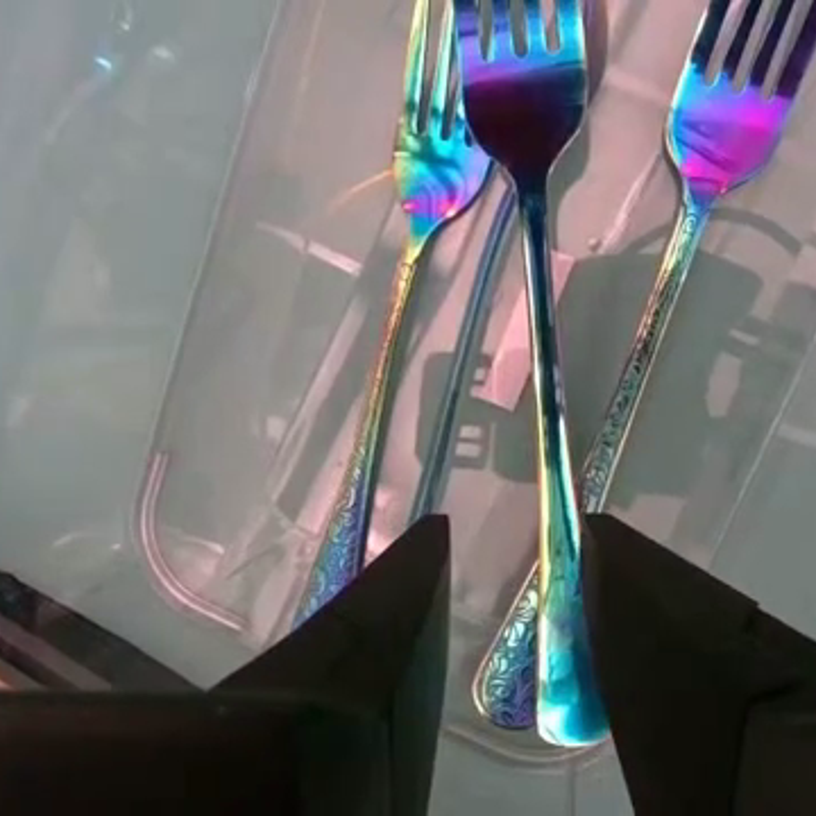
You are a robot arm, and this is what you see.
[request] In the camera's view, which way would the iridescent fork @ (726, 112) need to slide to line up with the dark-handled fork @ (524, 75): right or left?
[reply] Left
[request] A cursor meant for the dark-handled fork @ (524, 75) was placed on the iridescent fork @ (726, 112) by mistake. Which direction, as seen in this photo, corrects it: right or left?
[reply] Left
